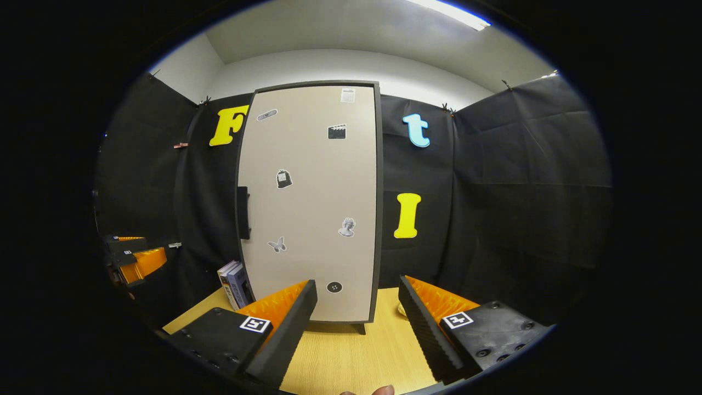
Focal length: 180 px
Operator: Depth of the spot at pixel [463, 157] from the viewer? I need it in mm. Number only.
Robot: 937
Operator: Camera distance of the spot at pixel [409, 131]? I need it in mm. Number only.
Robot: 968
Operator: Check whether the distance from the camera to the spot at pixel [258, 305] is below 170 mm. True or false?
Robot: True.
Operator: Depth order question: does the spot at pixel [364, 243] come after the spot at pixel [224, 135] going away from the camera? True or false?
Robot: False.
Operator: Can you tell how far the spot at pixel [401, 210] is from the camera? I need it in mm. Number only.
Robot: 977
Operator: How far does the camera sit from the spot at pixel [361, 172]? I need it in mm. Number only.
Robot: 386
